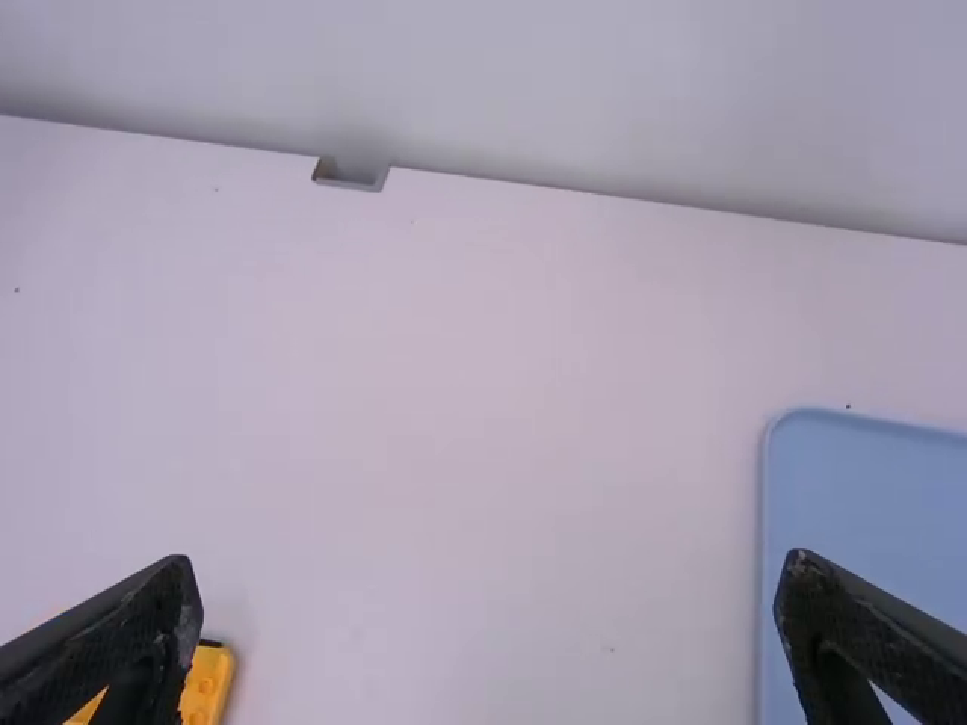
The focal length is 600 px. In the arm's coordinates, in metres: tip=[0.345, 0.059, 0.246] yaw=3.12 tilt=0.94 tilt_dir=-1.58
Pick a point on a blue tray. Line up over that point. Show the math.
Blue tray: at (868, 491)
Spot straight below the gripper: (501, 654)
Offset right in the picture ≈ 0.240 m
Offset up in the picture ≈ 0.093 m
Picture right, in the arm's axes = (cos(yaw), sin(yaw)) = (cos(3.12), sin(3.12)) = (-1.000, 0.022)
Picture up, in the arm's axes = (-sin(yaw), cos(yaw)) = (-0.022, -1.000)
Move = offset right * picture right + offset up * picture up = 0.240 * (-1.000, 0.022) + 0.093 * (-0.022, -1.000) = (-0.242, -0.088) m
New position = tip + move = (0.345, 0.059) + (-0.242, -0.088) = (0.103, -0.029) m
Length of the move = sqrt((-0.242)^2 + (-0.088)^2) = 0.258 m
Lined up already (within 0.02 m)? 0.258 >= 0.02, so no
